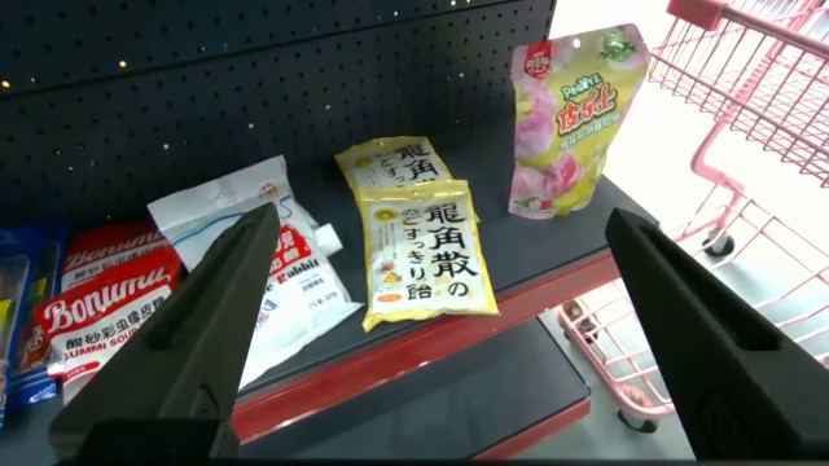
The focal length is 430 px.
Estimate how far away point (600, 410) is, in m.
0.87
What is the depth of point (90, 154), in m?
0.46
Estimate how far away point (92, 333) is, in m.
0.37
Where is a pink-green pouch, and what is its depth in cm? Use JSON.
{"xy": [569, 117], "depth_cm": 44.3}
